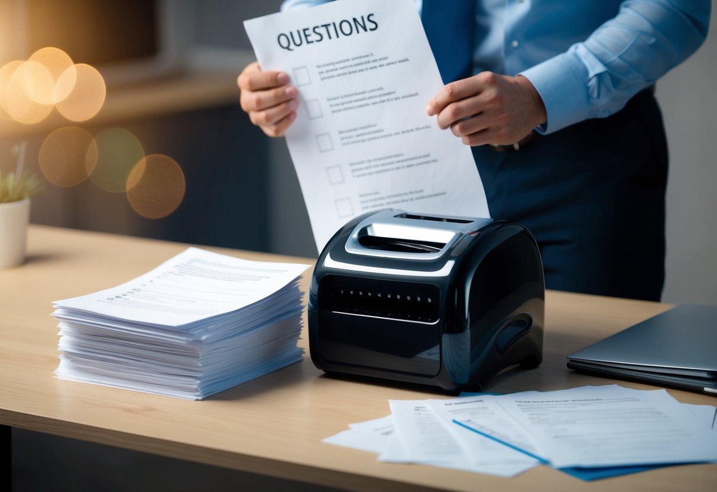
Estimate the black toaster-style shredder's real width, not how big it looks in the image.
about 17cm
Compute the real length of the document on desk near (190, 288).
about 28cm
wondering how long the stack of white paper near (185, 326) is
about 26cm
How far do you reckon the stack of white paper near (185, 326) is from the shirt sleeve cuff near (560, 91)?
about 60cm
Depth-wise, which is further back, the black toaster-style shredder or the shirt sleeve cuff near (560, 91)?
the shirt sleeve cuff
